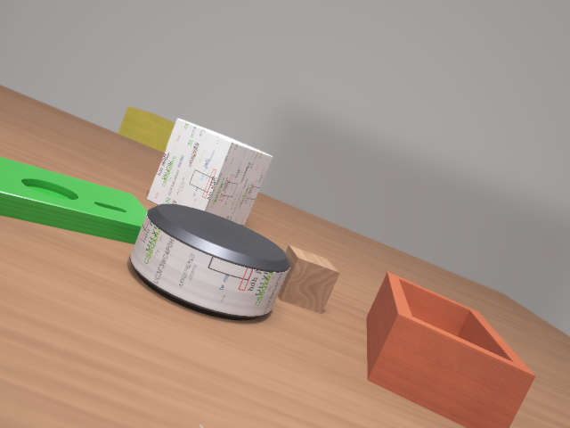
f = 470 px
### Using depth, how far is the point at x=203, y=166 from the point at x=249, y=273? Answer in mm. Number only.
201

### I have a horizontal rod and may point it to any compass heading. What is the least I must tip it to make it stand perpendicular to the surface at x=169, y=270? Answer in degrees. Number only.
0

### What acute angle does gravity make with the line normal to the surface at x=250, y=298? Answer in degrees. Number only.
90

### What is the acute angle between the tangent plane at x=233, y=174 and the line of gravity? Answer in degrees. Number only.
0

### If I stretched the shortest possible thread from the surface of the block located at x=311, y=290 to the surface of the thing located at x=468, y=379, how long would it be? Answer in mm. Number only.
32

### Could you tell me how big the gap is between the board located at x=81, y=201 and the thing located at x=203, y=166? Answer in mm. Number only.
56

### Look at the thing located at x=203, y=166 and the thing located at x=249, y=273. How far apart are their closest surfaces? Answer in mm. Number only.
106

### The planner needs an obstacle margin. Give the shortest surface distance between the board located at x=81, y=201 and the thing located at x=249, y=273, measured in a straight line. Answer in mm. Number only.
8

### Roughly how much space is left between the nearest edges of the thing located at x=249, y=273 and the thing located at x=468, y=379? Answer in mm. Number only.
60

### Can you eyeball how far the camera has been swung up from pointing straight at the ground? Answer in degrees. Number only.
83

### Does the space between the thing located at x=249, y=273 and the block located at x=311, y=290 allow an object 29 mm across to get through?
No

